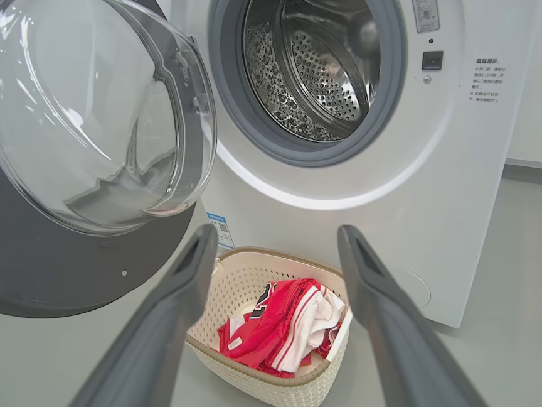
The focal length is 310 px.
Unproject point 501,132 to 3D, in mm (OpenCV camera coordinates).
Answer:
(269, -84, 367)

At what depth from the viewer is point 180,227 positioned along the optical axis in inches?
19.29

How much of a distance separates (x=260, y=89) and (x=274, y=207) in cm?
22.8

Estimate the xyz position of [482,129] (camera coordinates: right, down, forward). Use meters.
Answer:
(0.252, -0.089, 0.375)

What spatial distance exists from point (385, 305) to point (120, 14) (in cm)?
38.1

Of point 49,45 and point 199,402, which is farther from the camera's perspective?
point 199,402

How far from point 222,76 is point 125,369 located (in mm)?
555

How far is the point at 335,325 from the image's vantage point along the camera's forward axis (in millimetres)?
540

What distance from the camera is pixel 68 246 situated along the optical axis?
0.318 meters

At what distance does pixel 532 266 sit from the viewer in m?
0.676

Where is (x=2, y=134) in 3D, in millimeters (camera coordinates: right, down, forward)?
(-234, -60, 261)

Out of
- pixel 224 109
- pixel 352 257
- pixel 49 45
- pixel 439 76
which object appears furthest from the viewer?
pixel 224 109

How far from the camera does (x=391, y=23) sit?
0.385m

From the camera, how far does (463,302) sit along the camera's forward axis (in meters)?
0.518

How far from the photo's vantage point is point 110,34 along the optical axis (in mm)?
318

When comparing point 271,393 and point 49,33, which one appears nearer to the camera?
point 49,33

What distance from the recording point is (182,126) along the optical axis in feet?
1.284

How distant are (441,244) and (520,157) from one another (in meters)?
0.694

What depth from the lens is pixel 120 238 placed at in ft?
1.265

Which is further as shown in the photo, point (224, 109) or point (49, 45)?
point (224, 109)

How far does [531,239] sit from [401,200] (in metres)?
0.526

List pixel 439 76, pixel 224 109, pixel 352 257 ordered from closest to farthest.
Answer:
pixel 352 257 → pixel 439 76 → pixel 224 109

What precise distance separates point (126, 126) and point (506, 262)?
819mm
